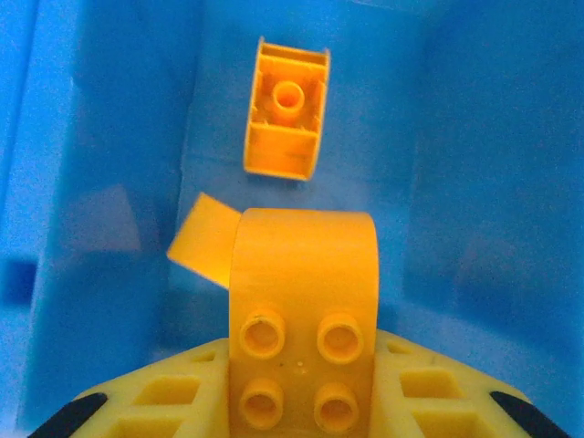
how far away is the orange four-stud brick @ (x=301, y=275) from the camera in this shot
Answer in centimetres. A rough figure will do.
It's about 7 centimetres away.

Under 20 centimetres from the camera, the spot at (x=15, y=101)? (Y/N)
Y

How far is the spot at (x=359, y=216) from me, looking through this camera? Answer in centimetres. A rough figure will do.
8 centimetres.

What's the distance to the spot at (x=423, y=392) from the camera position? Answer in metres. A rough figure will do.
The camera is 0.07 metres from the spot at (x=423, y=392).

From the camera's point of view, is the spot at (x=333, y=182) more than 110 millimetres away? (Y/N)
Y

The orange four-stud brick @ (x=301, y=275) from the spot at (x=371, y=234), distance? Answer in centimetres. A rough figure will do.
Just about 2 centimetres.

